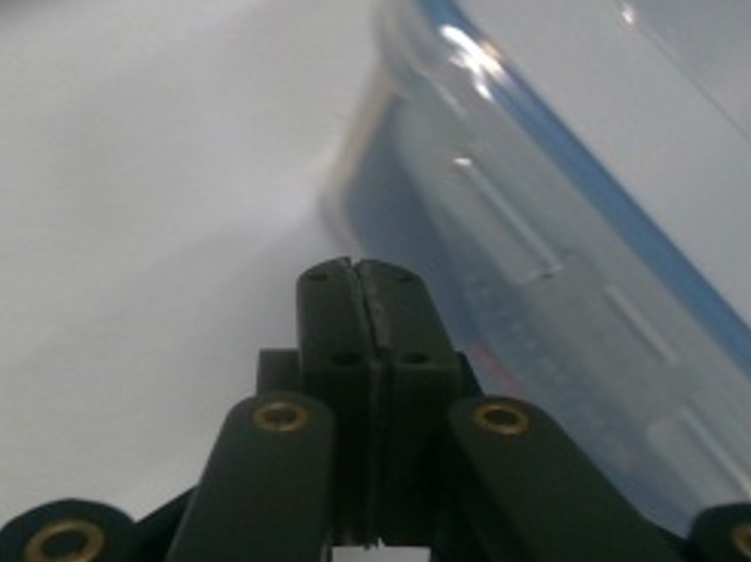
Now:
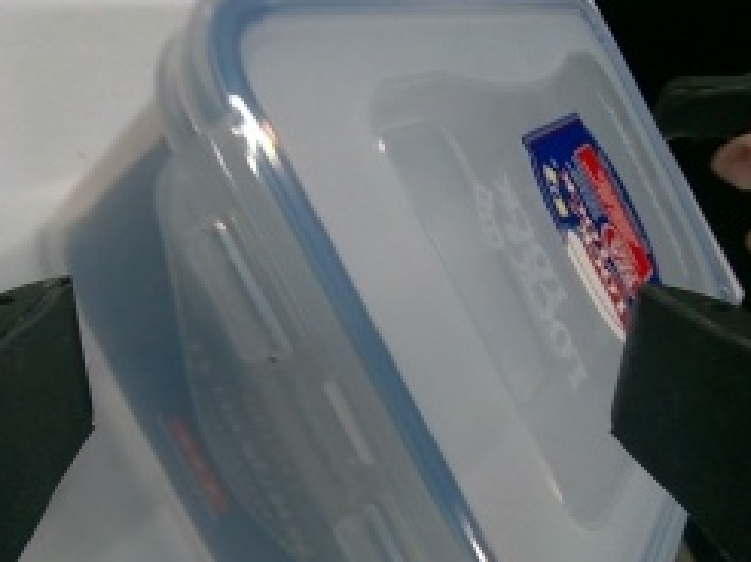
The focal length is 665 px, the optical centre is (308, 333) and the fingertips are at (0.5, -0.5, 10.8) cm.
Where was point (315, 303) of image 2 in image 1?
[578, 212]
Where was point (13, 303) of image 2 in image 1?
[330, 279]
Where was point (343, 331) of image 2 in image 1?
[615, 233]
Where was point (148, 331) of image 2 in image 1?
[433, 266]
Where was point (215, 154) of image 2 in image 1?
[442, 92]
